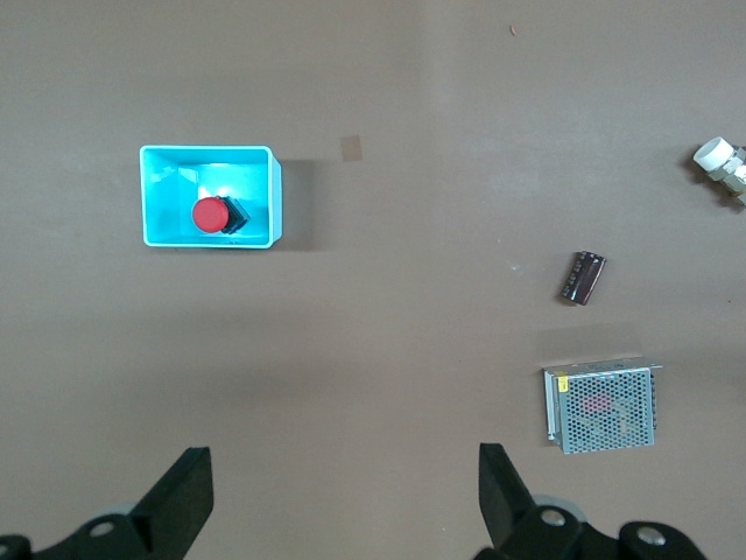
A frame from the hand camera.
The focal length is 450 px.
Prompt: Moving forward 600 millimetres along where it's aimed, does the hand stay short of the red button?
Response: No.

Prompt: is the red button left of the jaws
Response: Yes.

